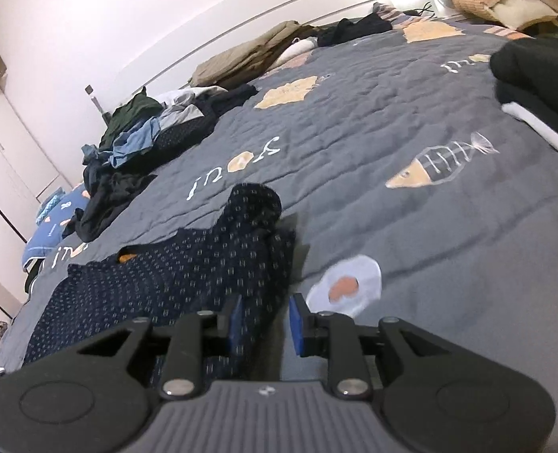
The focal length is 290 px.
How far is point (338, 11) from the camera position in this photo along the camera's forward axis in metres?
1.347

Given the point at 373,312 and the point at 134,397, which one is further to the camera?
the point at 373,312

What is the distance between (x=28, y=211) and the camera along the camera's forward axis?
1710 mm

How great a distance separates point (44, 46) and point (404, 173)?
2.618 metres

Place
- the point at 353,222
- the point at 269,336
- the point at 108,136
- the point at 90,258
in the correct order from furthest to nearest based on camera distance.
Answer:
the point at 108,136
the point at 90,258
the point at 353,222
the point at 269,336

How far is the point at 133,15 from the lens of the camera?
139.4 cm

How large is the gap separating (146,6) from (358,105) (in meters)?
1.756

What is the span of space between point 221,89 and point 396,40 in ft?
2.402

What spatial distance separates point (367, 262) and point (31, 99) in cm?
281.4

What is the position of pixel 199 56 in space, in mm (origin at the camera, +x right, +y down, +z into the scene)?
(-467, -1032, 1539)

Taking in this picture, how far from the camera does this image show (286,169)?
1.456ft

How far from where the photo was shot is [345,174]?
14.02 inches

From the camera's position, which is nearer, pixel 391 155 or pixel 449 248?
pixel 449 248

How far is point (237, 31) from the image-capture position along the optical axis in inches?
57.00

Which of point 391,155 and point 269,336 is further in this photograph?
point 391,155

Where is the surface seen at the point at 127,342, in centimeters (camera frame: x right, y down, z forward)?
(-4.4, 3.4, 7.4)

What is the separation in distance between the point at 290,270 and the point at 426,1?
6.254 feet

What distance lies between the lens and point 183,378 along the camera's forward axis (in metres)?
0.059

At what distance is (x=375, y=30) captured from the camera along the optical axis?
107.9 cm

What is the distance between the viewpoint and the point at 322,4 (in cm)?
133.1

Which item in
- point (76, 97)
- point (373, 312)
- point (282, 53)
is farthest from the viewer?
point (76, 97)

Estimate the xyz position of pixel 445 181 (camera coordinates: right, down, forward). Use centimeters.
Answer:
(16.4, -4.5, 25.9)

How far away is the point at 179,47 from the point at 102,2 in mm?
749
